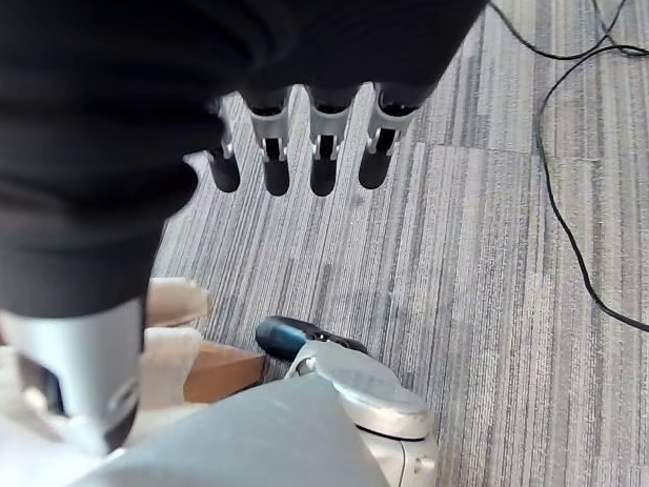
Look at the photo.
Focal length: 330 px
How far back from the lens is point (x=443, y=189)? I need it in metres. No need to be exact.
0.62m
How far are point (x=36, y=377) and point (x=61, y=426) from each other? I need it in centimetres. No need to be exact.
2cm
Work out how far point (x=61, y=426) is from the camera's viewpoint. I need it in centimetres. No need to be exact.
9cm
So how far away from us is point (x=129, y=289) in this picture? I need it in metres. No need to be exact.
0.07m
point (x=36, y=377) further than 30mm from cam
Yes
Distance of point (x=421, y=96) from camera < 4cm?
No
